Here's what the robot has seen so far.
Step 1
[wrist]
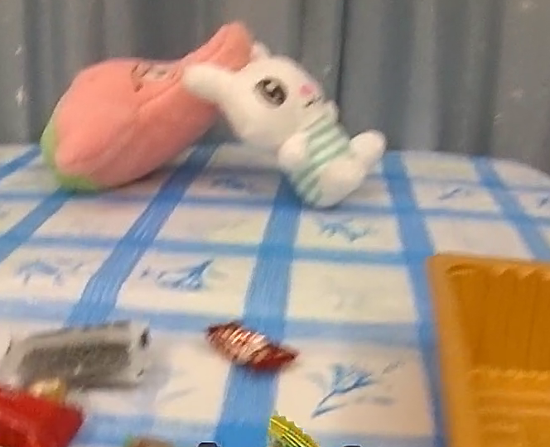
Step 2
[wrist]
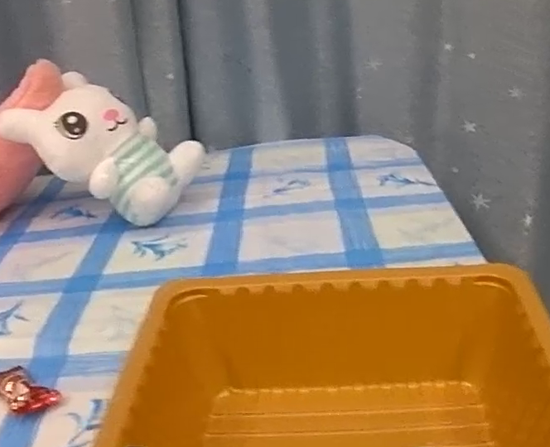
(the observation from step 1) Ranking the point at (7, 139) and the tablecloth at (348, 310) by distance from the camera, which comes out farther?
The point at (7, 139) is further.
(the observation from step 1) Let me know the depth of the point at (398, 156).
Somewhere near 30.2 inches.
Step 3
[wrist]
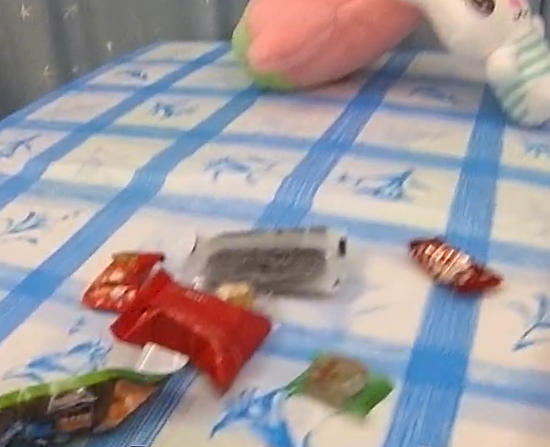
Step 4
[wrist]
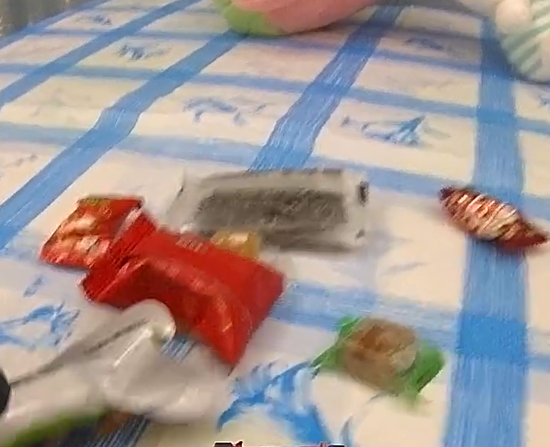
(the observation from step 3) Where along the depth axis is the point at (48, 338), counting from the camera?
12.1 inches from the camera.
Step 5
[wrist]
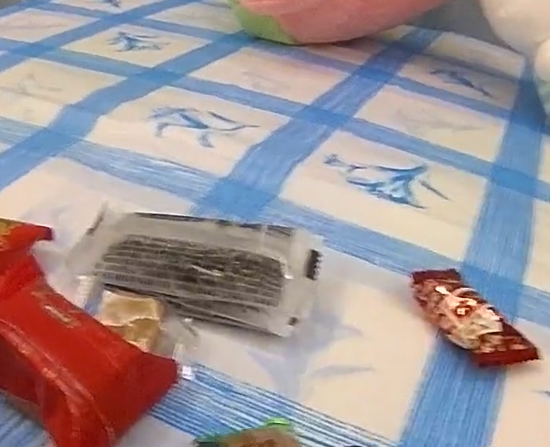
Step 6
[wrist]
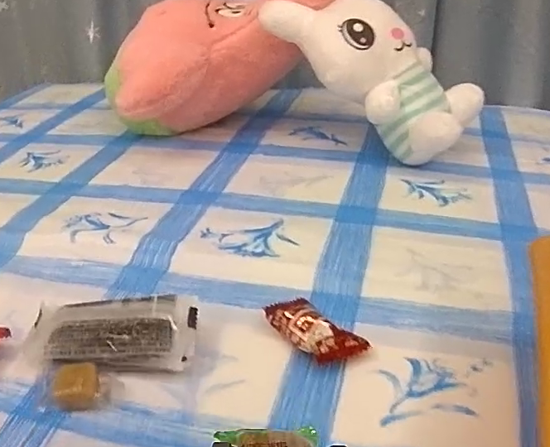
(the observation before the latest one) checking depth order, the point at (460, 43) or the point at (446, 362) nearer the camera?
I'd say the point at (446, 362).
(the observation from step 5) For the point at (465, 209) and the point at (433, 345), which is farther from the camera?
The point at (465, 209), it's more distant.
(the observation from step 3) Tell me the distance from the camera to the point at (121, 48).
36.8 inches.
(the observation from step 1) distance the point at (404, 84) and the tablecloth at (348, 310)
That's roughly 17.5 inches.
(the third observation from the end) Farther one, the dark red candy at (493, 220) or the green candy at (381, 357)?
Farther: the dark red candy
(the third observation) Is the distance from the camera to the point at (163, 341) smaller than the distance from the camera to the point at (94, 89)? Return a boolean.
True
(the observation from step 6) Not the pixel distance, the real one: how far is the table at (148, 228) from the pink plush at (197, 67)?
It comes to 6.7 inches.
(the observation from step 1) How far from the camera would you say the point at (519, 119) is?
I'd say 32.1 inches.
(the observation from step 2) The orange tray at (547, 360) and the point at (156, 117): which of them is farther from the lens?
The point at (156, 117).
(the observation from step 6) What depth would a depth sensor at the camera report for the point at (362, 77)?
Looks like 18.6 inches.
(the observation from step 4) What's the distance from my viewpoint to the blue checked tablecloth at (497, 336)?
Its depth is about 8.7 inches.
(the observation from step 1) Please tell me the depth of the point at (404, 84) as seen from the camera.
It's roughly 30.2 inches from the lens.
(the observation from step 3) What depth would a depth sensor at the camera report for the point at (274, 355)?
Roughly 11.3 inches from the viewpoint.
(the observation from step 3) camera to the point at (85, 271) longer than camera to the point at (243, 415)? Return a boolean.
True
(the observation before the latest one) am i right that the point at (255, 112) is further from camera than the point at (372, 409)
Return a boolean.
True
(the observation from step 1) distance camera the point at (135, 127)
About 22.6 inches.
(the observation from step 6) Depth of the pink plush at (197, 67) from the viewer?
20.3 inches from the camera.
